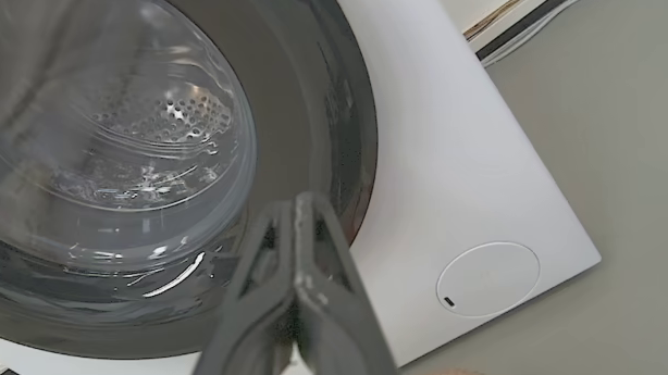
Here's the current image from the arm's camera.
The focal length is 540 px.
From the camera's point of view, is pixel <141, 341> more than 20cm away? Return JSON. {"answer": true}
